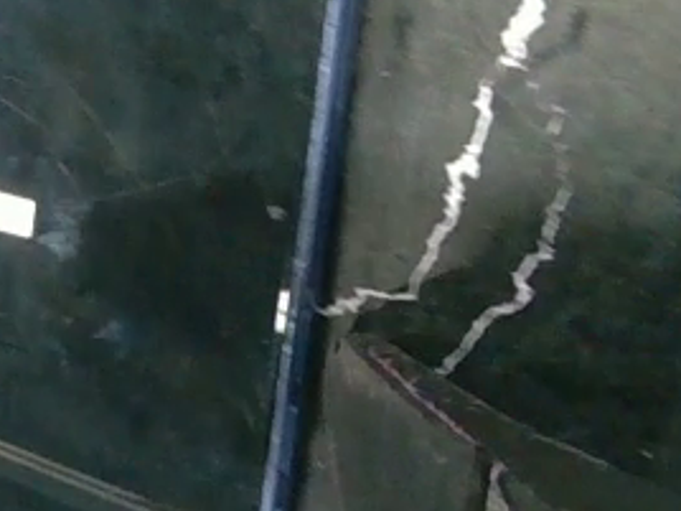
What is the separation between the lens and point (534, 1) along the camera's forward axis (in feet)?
0.445

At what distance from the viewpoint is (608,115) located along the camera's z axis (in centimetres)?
13.6

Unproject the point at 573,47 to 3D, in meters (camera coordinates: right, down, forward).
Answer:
(0.026, -0.024, 0.136)

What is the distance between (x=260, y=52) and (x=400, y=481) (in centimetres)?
5.9

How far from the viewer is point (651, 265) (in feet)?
0.456

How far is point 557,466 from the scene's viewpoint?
102 millimetres

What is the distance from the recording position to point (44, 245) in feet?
0.545

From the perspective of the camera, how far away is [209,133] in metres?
0.151

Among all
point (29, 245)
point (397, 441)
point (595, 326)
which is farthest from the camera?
point (29, 245)

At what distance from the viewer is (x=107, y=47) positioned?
0.156 m

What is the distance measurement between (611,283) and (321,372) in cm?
4.0

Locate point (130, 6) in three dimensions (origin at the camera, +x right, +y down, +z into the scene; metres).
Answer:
(-0.030, -0.035, 0.153)

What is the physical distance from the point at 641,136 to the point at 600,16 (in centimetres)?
1.4

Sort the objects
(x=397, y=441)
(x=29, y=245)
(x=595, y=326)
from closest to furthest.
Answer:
(x=397, y=441), (x=595, y=326), (x=29, y=245)

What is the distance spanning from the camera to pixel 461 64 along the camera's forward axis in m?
0.141

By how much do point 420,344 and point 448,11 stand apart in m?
0.044

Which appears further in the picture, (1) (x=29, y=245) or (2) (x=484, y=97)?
(1) (x=29, y=245)

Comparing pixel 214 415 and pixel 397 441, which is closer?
pixel 397 441

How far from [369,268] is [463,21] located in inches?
1.36

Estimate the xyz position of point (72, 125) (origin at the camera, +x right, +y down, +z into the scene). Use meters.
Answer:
(-0.040, -0.020, 0.162)

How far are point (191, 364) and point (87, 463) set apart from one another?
2.7cm

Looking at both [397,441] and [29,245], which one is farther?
[29,245]

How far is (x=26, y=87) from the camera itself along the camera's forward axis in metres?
0.163
